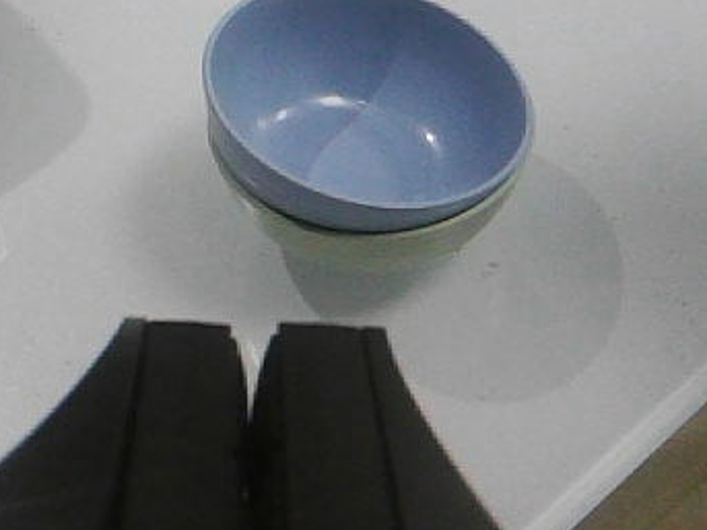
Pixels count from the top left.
Next: the surface at (151, 378) or the surface at (17, 27), which is closer to the camera? Reply in plain English.
The surface at (151, 378) is closer to the camera.
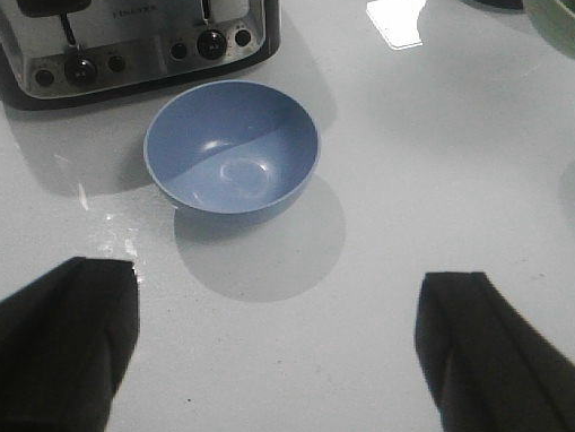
Next: the surface at (379, 198) or the surface at (223, 411), which is closer to the camera? Reply in plain English.
The surface at (223, 411) is closer to the camera.
